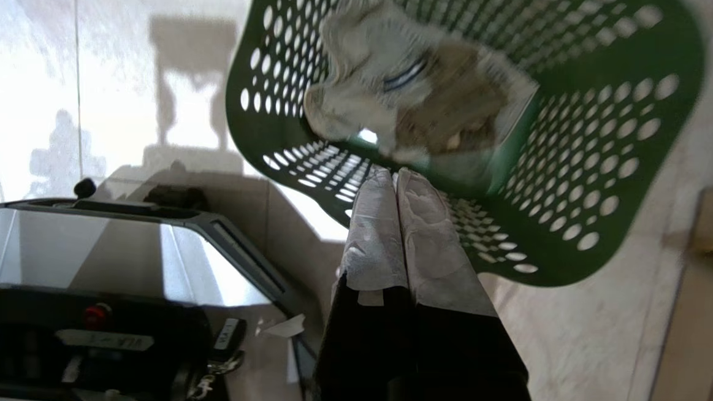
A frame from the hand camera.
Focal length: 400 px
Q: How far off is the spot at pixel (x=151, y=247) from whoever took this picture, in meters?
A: Its depth is about 0.449 m.
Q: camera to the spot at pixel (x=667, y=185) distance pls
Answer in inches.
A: It's roughly 24.9 in from the lens.
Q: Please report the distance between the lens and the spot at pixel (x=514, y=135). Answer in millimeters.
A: Maybe 590 mm.
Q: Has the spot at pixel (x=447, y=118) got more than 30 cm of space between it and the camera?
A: yep
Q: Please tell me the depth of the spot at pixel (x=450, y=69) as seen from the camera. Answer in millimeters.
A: It's roughly 525 mm from the lens.
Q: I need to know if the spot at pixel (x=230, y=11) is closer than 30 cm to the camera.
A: nope
